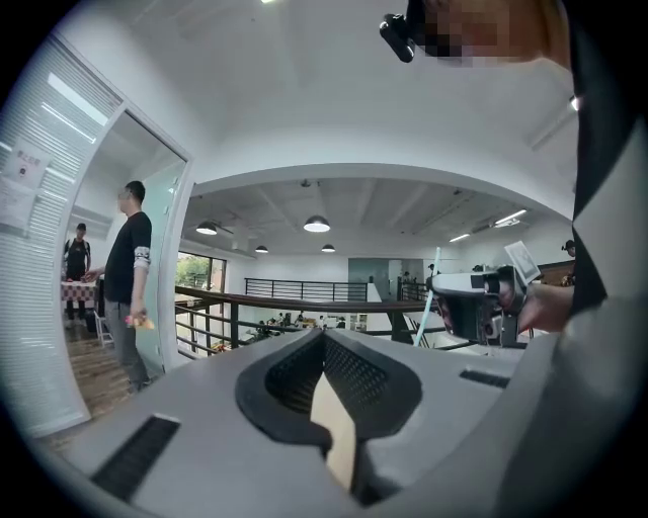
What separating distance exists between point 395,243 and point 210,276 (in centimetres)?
846.9

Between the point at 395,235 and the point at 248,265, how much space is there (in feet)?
24.63

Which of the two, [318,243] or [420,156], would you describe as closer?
[420,156]

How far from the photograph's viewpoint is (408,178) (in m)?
1.31

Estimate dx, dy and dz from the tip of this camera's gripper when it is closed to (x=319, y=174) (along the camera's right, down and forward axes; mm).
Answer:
(-46, -854, 1250)

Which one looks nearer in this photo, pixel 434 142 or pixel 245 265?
pixel 434 142

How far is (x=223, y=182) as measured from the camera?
138.9cm

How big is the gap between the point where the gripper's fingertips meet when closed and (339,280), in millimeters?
7071

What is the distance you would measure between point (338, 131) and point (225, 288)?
7.33 meters

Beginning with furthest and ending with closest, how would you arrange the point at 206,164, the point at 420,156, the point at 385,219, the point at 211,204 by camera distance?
the point at 385,219 > the point at 211,204 > the point at 206,164 > the point at 420,156

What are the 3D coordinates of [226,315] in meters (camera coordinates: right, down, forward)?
(-4.425, 2.632, 6.043)

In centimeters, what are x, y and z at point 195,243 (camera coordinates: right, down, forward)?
(-382.3, -43.0, 379.7)

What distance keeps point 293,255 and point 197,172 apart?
6045mm

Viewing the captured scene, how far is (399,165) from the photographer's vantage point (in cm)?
115.9

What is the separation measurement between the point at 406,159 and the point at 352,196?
338.9 cm

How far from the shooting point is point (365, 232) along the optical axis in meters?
7.08

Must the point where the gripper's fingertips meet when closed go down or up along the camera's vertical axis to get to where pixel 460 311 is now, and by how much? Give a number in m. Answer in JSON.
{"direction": "down", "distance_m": 0.029}

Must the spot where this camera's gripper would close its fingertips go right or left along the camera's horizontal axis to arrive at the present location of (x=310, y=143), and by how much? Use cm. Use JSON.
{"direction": "left", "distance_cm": 13.4}

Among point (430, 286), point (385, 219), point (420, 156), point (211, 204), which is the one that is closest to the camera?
point (430, 286)

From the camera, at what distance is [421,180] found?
51.32 inches

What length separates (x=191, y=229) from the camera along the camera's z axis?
3534mm

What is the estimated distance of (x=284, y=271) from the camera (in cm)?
723.3

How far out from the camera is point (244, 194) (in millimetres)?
3863

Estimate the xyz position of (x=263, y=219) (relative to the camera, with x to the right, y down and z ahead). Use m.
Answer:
(-2.295, -1.490, 5.564)

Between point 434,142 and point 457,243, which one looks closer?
point 434,142

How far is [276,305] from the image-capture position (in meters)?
1.17

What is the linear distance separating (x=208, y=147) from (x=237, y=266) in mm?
6415
